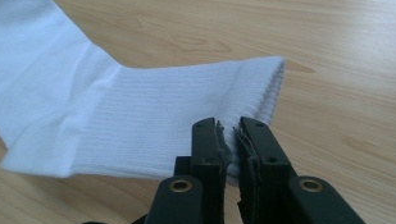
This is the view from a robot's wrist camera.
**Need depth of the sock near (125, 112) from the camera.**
Around 16 centimetres.

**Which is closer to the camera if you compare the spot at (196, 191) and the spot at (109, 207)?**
The spot at (196, 191).

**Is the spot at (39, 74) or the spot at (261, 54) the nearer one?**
The spot at (39, 74).

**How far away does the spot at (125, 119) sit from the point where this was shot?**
Around 16 centimetres.

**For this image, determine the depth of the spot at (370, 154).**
Around 18 centimetres.

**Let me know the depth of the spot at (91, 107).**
Around 17 centimetres.

